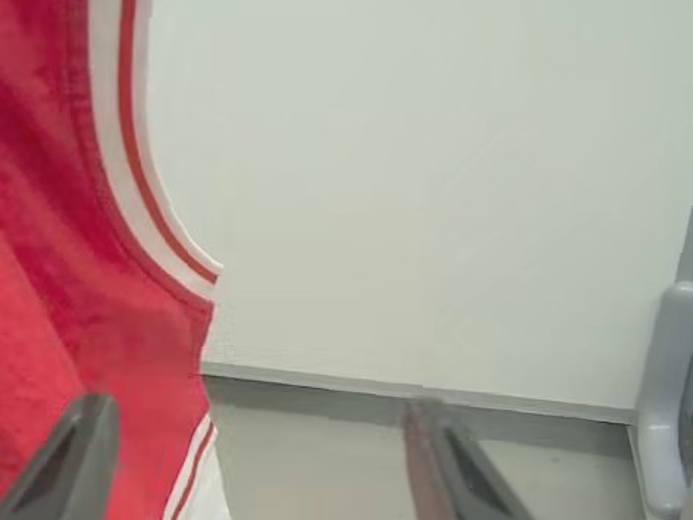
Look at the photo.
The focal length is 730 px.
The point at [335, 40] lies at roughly 76 centimetres from the camera.
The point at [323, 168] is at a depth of 81 centimetres.
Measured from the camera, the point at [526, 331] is 83 centimetres away.
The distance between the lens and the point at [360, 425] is 94 centimetres.
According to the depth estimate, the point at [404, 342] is 87 centimetres from the camera.
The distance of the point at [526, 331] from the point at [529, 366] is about 5 centimetres.
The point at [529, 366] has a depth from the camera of 85 centimetres.
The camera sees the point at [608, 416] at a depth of 85 centimetres.
